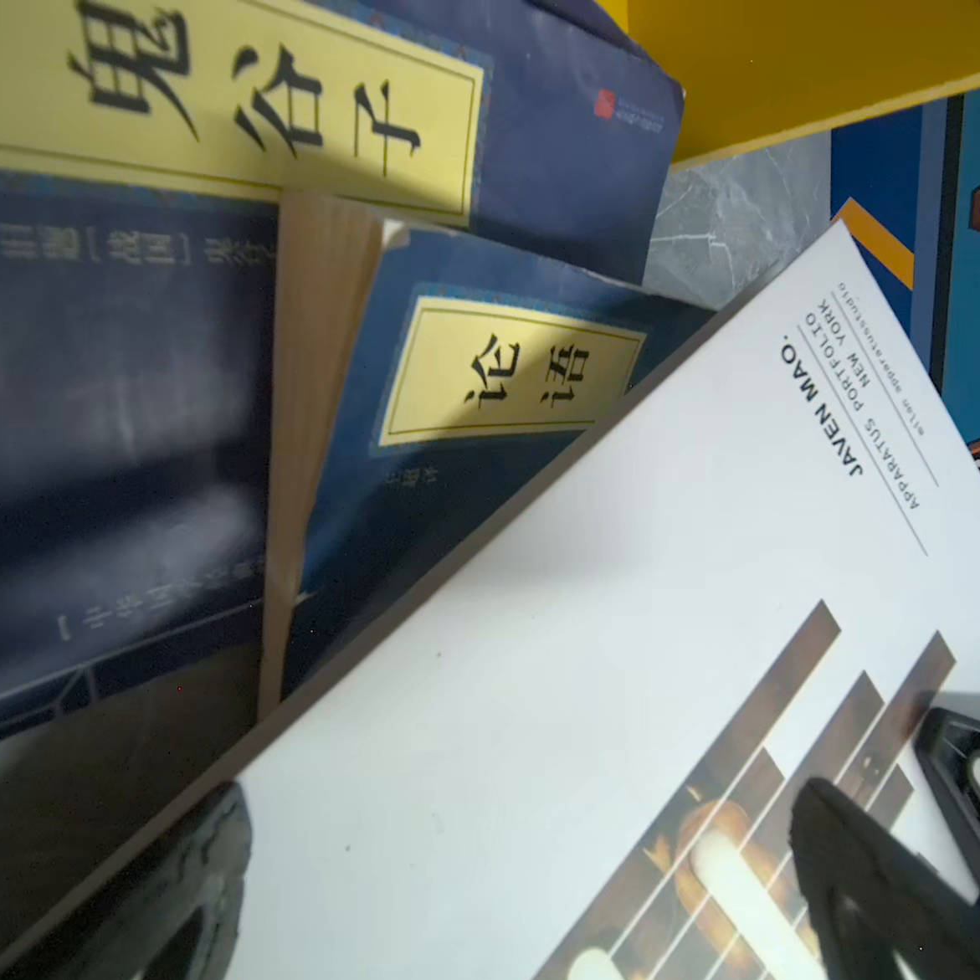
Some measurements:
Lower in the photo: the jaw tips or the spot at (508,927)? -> the spot at (508,927)
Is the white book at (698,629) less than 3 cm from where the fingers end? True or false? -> false
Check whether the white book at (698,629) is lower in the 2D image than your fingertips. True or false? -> false
